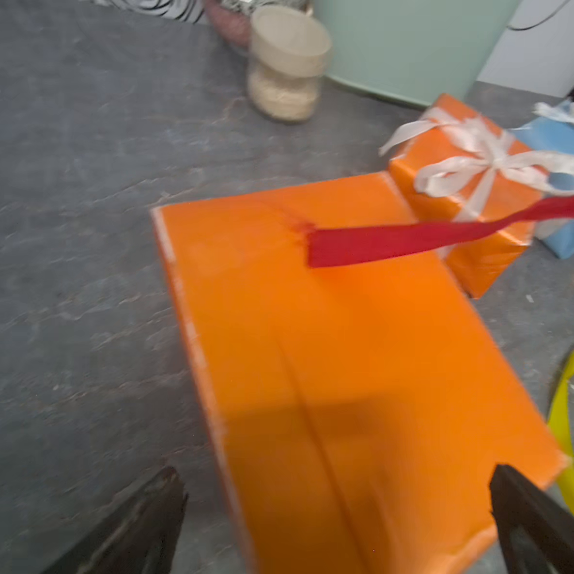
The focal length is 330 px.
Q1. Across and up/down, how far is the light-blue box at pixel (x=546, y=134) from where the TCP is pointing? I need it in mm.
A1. right 232 mm, up 74 mm

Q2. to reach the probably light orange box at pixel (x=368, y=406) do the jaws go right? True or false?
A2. true

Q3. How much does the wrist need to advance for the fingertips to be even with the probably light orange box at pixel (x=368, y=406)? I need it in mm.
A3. 39 mm

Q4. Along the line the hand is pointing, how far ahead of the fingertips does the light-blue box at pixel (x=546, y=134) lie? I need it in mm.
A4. 328 mm

